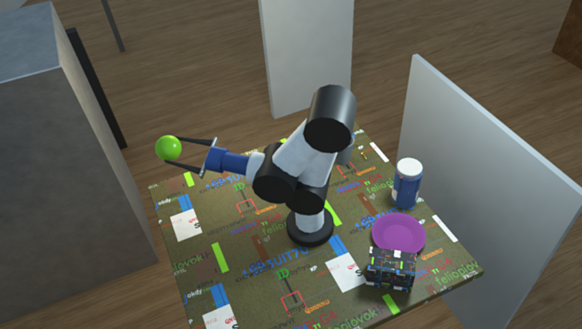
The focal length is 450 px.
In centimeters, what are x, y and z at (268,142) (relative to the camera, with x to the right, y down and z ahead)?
(-14.3, -13.9, 283.0)

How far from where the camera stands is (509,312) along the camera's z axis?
62.96 inches

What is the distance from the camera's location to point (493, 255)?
157.2cm

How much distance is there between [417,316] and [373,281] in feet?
3.162

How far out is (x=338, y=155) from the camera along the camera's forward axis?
1.460 m

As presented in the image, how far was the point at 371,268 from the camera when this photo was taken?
3.723 feet

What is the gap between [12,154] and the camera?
156.1 cm

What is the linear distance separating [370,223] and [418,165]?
0.714 feet

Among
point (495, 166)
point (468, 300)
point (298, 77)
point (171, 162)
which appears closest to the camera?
point (171, 162)

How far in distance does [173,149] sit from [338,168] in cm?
56.0

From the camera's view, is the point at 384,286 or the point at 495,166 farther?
the point at 495,166

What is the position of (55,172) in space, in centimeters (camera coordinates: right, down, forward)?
(-87.0, 2.9, 167.9)

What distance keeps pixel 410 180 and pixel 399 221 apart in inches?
5.20

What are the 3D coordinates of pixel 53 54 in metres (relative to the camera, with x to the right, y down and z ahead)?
(-0.775, -0.360, 1.484)

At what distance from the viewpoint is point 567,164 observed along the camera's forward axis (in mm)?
2553

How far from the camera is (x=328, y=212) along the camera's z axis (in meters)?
1.324

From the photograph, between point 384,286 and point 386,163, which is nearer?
point 384,286

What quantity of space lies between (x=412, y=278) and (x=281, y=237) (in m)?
0.387

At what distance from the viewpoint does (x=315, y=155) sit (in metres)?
1.043

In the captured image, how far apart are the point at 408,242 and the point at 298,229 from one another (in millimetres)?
310

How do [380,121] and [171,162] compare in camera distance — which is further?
[380,121]

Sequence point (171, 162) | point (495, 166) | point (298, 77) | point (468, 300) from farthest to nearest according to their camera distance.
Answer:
1. point (298, 77)
2. point (468, 300)
3. point (495, 166)
4. point (171, 162)

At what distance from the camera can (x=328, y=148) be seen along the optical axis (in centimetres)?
100.1
